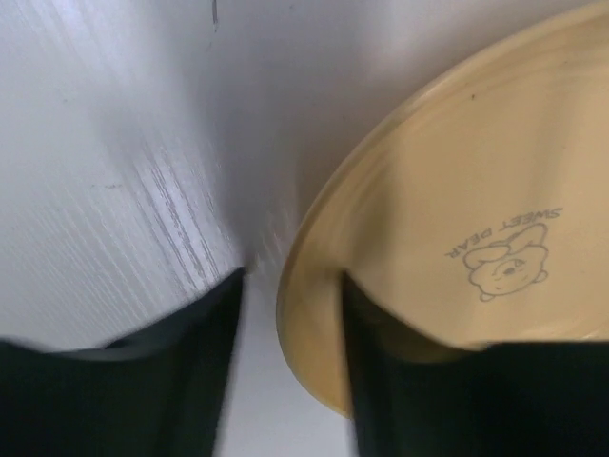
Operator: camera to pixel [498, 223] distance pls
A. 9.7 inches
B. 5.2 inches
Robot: B.
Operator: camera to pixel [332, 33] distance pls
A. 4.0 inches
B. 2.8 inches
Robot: A.
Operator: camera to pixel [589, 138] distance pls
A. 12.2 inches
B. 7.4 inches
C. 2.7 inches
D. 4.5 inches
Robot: D.
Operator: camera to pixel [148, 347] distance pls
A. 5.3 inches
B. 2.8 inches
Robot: B.
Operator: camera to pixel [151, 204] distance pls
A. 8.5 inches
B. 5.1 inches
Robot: B.
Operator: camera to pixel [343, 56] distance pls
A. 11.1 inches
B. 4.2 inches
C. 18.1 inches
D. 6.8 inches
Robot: B.
